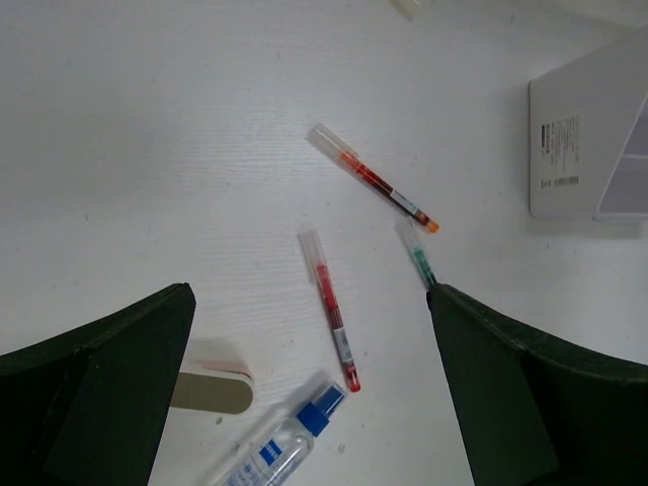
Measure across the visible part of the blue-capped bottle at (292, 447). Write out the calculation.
Physical size ≈ 3.3 cm
Opposite edges: (272, 428), (304, 459)
Apparent size = sqrt((304 - 272)^2 + (459 - 428)^2) = 45 px
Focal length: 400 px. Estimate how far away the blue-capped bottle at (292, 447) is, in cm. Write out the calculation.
Depth = focal length * physical size / apparent size = 400 * 3.3 / 45 = 29.3 cm
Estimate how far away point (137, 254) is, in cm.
27.3
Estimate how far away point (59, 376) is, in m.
0.075
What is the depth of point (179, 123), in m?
0.281
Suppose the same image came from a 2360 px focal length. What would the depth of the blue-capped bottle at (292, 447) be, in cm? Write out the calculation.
Depth = focal length * physical size / apparent size = 2360 * 3.3 / 45 = 173.1 cm
